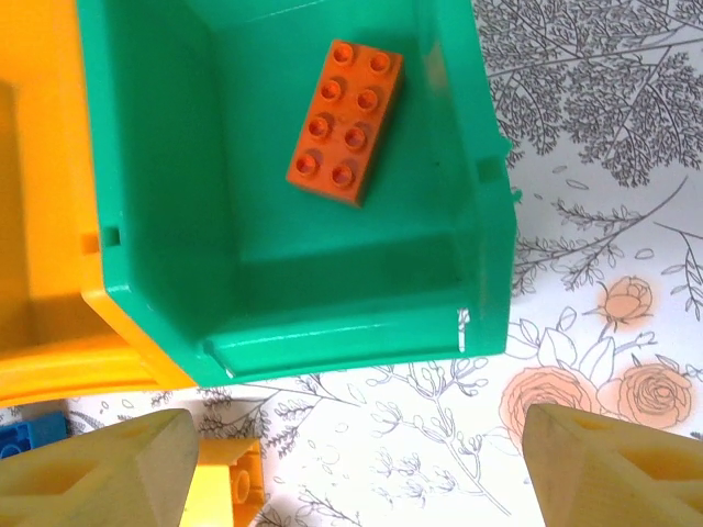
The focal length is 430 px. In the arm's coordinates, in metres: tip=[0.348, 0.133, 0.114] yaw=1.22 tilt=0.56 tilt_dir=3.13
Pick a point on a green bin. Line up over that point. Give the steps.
Green bin: at (330, 318)
Where the gripper would land: (395, 373)
Error right in the image: about -0.021 m
Error up in the image: about 0.021 m
Image right, in the arm's axes = (cos(yaw), sin(yaw)) = (cos(1.22), sin(1.22)) = (0.344, 0.939)
Image up, in the arm's axes = (-sin(yaw), cos(yaw)) = (-0.939, 0.344)
Move = error right * image right + error up * image up = -0.021 * (0.344, 0.939) + 0.021 * (-0.939, 0.344) = (-0.027, -0.012) m
Goal = tip + move = (0.348, 0.133) + (-0.027, -0.012) = (0.321, 0.121) m
Length of the move = sqrt((-0.027)^2 + (-0.012)^2) = 0.030 m
Lined up before moving (within 0.02 m)? 0.030 >= 0.02, so no
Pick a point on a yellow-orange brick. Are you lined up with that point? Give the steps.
Yellow-orange brick: at (225, 478)
Where the gripper would land: (395, 373)
Error right in the image: about -0.070 m
Error up in the image: about -0.043 m
Image right, in the arm's axes = (cos(yaw), sin(yaw)) = (cos(1.22), sin(1.22)) = (0.344, 0.939)
Image up, in the arm's axes = (-sin(yaw), cos(yaw)) = (-0.939, 0.344)
Move = error right * image right + error up * image up = -0.070 * (0.344, 0.939) + (-0.043) * (-0.939, 0.344) = (0.016, -0.081) m
Goal = tip + move = (0.348, 0.133) + (0.016, -0.081) = (0.364, 0.052) m
Length of the move = sqrt(0.016^2 + (-0.081)^2) = 0.083 m
Lined up (within 0.02 m)? 0.083 >= 0.02, so no
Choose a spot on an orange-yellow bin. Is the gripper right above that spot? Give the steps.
Orange-yellow bin: at (32, 220)
Where the gripper would land: (395, 373)
Error right in the image: about -0.194 m
Error up in the image: about 0.074 m
Image right, in the arm's axes = (cos(yaw), sin(yaw)) = (cos(1.22), sin(1.22)) = (0.344, 0.939)
Image up, in the arm's axes = (-sin(yaw), cos(yaw)) = (-0.939, 0.344)
Move = error right * image right + error up * image up = -0.194 * (0.344, 0.939) + 0.074 * (-0.939, 0.344) = (-0.136, -0.157) m
Goal = tip + move = (0.348, 0.133) + (-0.136, -0.157) = (0.212, -0.024) m
Length of the move = sqrt((-0.136)^2 + (-0.157)^2) = 0.208 m
Lined up (within 0.02 m)? 0.208 >= 0.02, so no
